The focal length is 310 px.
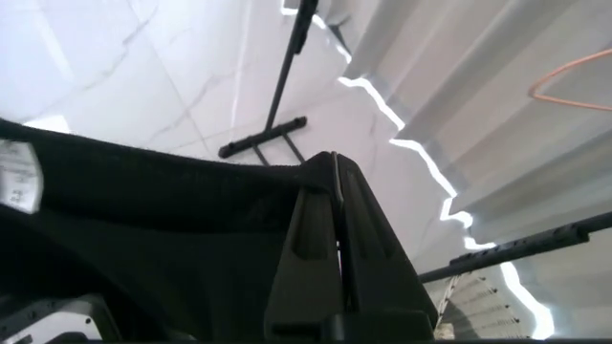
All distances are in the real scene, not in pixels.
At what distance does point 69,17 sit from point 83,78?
327 millimetres

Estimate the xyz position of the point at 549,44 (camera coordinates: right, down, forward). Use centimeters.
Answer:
(71.4, -37.0, 88.7)

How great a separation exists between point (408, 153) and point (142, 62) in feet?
3.989

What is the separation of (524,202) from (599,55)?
1.701ft

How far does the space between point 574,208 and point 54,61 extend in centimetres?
186.9

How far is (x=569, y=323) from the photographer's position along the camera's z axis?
1.113 meters

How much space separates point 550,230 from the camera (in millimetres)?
520

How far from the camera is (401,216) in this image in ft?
4.194

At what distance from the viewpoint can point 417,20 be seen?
121.4cm

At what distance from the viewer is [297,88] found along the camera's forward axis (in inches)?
56.65

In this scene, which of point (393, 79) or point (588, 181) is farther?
point (393, 79)

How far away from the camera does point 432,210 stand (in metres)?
1.330

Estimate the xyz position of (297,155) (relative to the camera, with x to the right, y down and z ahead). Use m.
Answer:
(-0.025, -0.067, 1.268)

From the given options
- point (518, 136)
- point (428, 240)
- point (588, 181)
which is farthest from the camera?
point (428, 240)

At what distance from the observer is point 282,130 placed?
1277 mm

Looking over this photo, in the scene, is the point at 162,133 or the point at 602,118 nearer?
the point at 602,118

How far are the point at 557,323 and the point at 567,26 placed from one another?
3.442 ft

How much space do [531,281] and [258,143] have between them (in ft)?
3.929

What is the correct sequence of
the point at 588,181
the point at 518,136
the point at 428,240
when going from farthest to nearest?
the point at 428,240 > the point at 518,136 > the point at 588,181

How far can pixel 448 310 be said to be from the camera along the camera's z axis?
2.828ft

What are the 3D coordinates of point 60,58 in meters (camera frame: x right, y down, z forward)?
(-0.914, -0.424, 1.145)

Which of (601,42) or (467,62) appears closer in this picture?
(601,42)

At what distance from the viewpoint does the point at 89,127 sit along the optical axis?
1.061m
